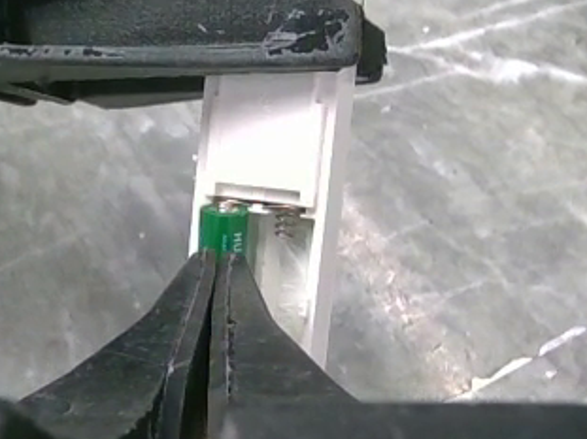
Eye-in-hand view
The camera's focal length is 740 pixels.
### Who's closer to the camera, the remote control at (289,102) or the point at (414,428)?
Looks like the point at (414,428).

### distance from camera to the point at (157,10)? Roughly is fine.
146mm from the camera.

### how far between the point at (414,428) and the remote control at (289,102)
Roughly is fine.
roughly 122mm

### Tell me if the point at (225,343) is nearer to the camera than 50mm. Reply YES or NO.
NO.

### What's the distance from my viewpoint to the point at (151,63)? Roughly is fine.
Estimated at 142mm.

